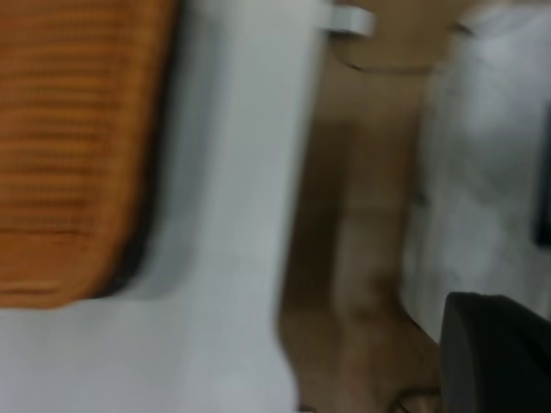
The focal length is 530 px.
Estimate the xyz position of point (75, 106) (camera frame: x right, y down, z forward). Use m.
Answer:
(-0.165, -0.086, 0.426)

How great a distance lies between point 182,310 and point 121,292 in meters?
0.050

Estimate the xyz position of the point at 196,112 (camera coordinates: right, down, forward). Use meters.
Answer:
(-0.069, -0.083, 0.433)

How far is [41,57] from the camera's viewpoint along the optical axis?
43.4 cm

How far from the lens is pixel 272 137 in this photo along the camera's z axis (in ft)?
1.404

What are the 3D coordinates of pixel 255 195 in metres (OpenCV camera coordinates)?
(-0.021, -0.014, 0.421)

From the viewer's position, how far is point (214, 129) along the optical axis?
43.1cm

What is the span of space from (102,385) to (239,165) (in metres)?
0.198

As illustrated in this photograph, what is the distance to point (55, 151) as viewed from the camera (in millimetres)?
423

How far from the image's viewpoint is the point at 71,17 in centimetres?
43.5

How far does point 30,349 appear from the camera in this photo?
41.1 cm

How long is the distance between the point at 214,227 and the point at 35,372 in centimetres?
17.5

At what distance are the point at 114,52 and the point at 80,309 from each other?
0.206m

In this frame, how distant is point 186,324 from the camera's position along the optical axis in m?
0.405

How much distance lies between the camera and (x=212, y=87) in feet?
1.431

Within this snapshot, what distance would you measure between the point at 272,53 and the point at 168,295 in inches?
8.41

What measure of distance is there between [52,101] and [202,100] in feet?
0.393

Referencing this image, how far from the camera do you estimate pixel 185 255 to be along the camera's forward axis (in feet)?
1.358
